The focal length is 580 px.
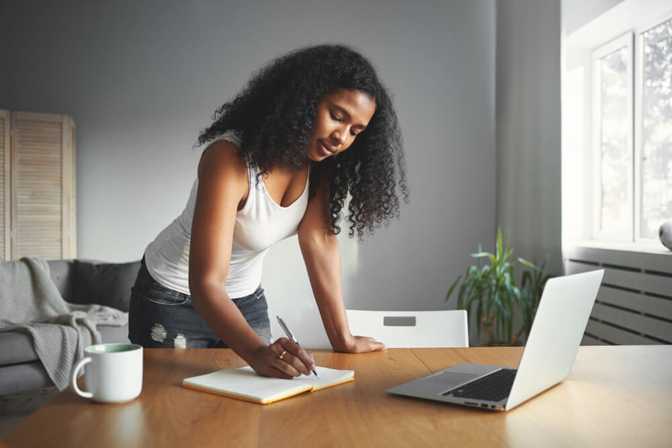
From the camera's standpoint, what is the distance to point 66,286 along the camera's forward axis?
3508mm

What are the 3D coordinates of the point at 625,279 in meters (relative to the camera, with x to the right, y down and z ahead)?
(1.38, 0.27, 2.76)

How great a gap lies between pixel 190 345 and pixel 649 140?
9.27 ft

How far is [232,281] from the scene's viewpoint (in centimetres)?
141

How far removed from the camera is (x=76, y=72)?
14.0 feet

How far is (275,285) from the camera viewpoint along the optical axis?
4.43 meters

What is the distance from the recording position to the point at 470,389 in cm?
88

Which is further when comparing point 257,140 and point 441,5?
point 441,5

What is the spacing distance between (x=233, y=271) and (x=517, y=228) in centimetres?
300

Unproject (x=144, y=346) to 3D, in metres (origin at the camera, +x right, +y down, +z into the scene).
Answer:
(-0.45, 0.28, 1.35)

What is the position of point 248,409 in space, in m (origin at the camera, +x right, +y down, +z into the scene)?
(-0.12, 0.26, 0.80)

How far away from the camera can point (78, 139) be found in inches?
167

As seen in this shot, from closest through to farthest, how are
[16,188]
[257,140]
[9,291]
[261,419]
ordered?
[261,419] → [257,140] → [9,291] → [16,188]

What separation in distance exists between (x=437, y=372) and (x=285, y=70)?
0.73 m

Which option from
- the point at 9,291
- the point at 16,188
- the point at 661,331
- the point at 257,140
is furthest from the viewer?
the point at 16,188

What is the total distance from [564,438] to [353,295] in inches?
150

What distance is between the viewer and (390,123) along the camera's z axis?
1.41 metres

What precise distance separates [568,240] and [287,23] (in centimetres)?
261

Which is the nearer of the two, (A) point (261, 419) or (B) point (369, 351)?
(A) point (261, 419)

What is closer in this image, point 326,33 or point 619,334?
point 619,334

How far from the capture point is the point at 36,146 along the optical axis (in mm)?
3863

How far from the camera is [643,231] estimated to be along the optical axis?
10.5 feet

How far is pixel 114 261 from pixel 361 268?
186cm
